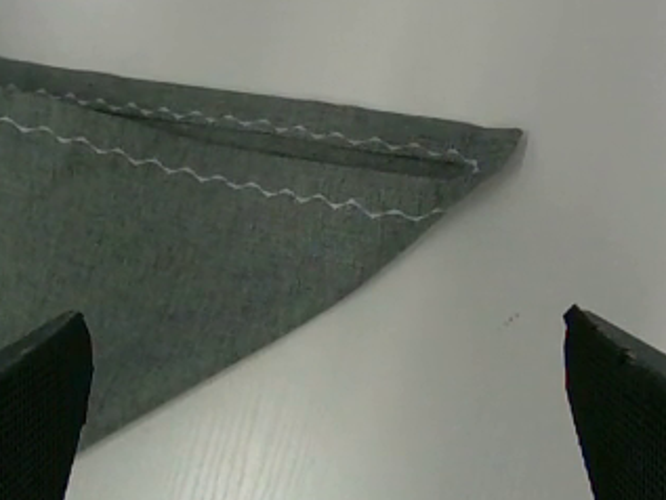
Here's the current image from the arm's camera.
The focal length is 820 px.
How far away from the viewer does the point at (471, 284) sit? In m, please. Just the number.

0.424

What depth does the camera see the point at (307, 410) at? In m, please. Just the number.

0.429

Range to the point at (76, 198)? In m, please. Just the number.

0.496

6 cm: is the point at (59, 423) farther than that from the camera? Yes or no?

yes

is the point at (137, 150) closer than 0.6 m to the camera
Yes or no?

yes

